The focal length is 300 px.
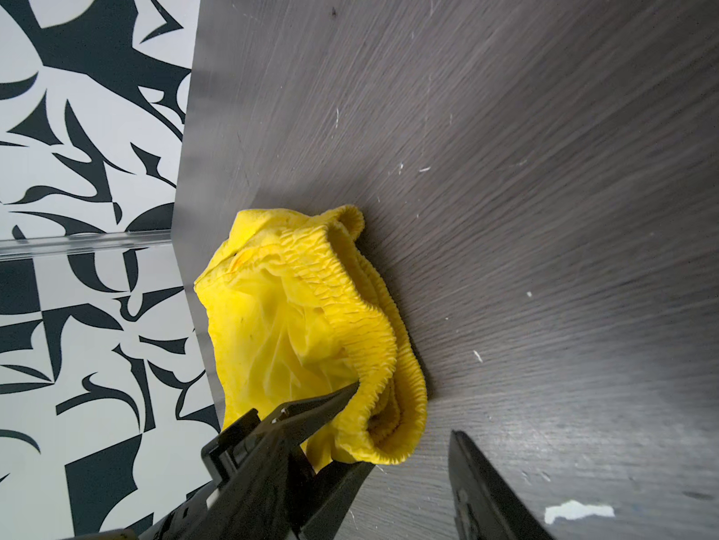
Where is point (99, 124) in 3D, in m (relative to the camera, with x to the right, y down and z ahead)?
(-0.451, -0.237, 0.542)

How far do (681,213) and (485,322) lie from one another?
81 mm

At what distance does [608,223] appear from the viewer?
10.6cm

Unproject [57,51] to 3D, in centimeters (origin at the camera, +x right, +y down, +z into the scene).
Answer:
(-41.0, -27.9, 42.6)

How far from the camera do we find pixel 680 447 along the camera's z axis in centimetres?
9.9

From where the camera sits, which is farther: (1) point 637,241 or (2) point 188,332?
(2) point 188,332

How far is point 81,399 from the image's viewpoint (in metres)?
0.704

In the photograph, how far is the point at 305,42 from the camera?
9.09 inches

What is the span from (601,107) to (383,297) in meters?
0.133

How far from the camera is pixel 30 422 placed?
65.2cm

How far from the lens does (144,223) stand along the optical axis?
842 mm

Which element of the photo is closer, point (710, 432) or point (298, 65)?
point (710, 432)

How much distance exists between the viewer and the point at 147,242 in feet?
2.862

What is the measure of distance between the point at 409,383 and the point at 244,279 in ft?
0.519

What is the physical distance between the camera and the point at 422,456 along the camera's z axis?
20.1 cm

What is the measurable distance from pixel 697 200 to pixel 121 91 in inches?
26.94

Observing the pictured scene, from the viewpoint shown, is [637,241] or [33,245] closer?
[637,241]

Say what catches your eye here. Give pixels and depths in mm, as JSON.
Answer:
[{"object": "lifted waistband", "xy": [375, 336], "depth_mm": 184}]
